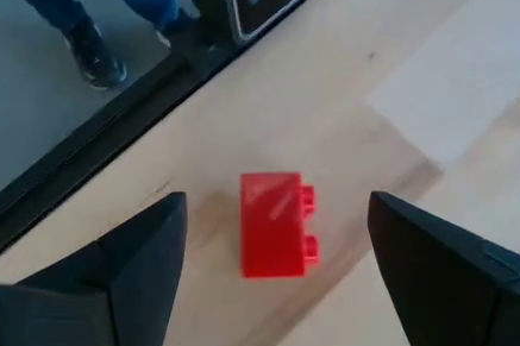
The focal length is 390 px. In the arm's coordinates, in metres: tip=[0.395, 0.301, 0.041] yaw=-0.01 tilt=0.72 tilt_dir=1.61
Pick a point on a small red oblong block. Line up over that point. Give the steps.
Small red oblong block: pixel (276, 225)
Where the gripper would land: (281, 215)
Gap right in the image ≈ -0.001 m
Gap up in the image ≈ -0.003 m
Image right, in the arm's axes = (cos(yaw), sin(yaw)) = (cos(-0.01), sin(-0.01)) = (1.000, -0.010)
Image up, in the arm's axes = (-sin(yaw), cos(yaw)) = (0.010, 1.000)
Move = gap right * image right + gap up * image up = -0.001 * (1.000, -0.010) + (-0.003) * (0.010, 1.000) = (-0.001, -0.003) m
Target = tip + move = (0.395, 0.301) + (-0.001, -0.003) = (0.394, 0.298) m
Length of the move = sqrt((-0.001)^2 + (-0.003)^2) = 0.003 m
Lined up to begin with (within 0.02 m)? 0.003 < 0.02, so yes
